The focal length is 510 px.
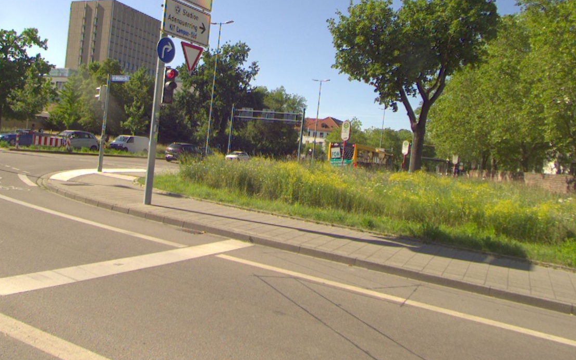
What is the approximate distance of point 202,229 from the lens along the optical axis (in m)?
10.2

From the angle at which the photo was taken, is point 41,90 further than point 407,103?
Yes

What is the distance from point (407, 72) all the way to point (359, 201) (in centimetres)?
1375

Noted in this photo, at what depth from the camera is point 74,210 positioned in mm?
10429

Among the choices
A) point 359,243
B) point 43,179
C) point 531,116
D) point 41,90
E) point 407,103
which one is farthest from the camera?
point 41,90

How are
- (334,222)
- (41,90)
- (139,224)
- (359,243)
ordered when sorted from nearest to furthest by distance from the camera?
(139,224) < (359,243) < (334,222) < (41,90)

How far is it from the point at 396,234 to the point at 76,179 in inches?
390

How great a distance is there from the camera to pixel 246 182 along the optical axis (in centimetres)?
1514

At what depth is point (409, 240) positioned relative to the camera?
1156cm

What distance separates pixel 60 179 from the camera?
50.5ft

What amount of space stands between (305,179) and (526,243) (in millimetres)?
5561

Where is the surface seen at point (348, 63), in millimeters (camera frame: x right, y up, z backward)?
(3007, 5727, -26856)

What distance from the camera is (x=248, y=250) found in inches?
347

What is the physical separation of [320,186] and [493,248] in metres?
4.58

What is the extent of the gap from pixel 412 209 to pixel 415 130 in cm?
1533

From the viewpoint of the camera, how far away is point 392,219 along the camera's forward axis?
13.4m

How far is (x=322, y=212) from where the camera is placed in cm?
1287

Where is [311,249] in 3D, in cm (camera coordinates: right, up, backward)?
(39, -118, -936)

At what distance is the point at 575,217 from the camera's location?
14868 millimetres

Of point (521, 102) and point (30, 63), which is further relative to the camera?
point (30, 63)

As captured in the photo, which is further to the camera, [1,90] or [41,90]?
[41,90]

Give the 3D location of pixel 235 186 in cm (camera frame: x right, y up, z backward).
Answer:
(-156, -18, -1518)

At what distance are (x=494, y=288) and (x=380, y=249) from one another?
7.69 ft
